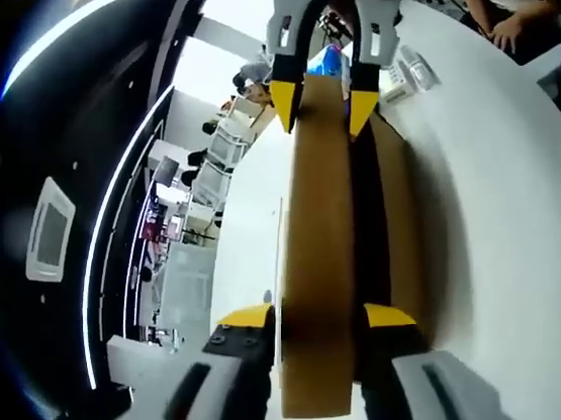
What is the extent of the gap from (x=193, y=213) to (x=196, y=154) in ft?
8.070

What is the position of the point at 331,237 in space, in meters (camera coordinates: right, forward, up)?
(0.029, 0.120, -0.016)

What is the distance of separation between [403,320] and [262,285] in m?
0.455

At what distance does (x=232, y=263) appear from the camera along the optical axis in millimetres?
732

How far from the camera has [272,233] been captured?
0.526m

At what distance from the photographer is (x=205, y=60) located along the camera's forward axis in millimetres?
3309

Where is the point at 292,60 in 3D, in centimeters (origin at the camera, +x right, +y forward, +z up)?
(0.5, 13.1, 11.2)

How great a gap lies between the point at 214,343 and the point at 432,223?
238 millimetres

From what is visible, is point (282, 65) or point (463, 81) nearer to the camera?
point (282, 65)

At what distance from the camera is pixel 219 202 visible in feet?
8.059

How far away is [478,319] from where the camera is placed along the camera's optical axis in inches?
4.49

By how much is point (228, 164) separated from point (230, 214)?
6.466ft

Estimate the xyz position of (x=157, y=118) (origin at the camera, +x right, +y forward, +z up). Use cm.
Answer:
(-299.8, 410.7, 212.7)

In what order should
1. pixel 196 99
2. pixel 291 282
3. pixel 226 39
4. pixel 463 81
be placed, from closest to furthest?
pixel 291 282, pixel 463 81, pixel 226 39, pixel 196 99

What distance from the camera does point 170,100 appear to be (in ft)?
13.407

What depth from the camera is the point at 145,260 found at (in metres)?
4.364

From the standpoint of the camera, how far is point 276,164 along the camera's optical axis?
25.24 inches

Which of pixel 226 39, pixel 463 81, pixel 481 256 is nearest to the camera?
pixel 481 256

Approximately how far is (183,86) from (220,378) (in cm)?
518.4

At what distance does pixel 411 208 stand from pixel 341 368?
0.644ft

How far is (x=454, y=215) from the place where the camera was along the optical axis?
0.173 metres

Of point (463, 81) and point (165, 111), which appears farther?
point (165, 111)

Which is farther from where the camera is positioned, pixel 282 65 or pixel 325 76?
pixel 325 76
